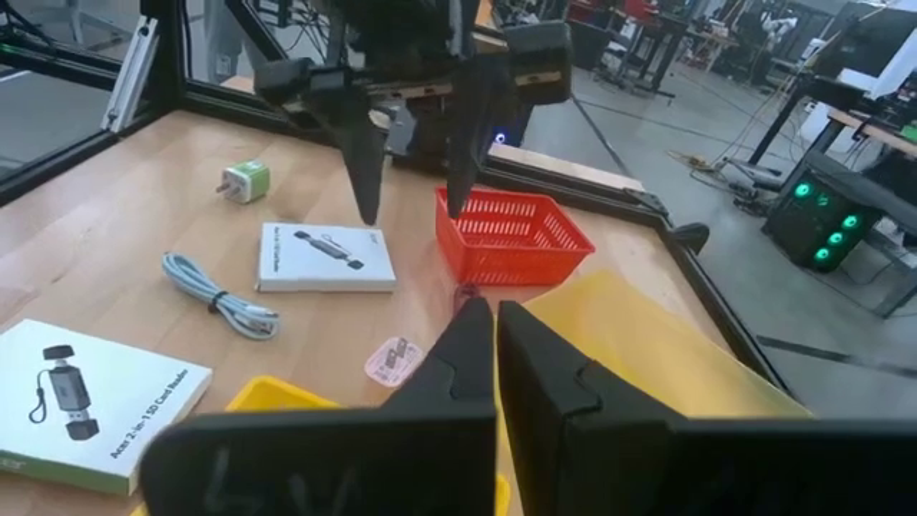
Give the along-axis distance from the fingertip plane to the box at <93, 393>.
4.8 in.

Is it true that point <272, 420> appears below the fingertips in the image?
Yes.

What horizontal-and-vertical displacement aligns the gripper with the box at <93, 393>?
Left by 8.5 in, down by 4.3 in.

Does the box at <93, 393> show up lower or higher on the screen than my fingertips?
Lower.

